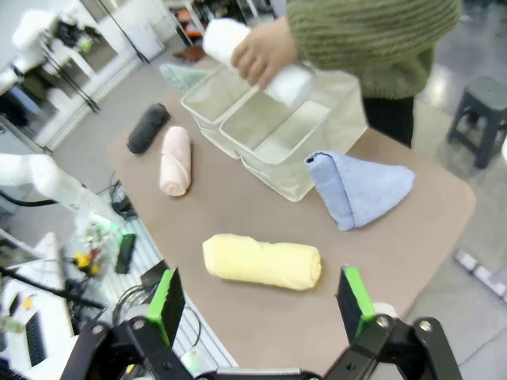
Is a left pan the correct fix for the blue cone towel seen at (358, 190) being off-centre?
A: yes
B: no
B

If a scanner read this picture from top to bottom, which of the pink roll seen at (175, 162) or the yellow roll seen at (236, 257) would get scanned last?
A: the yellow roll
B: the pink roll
A

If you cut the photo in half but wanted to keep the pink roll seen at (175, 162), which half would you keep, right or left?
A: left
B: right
A

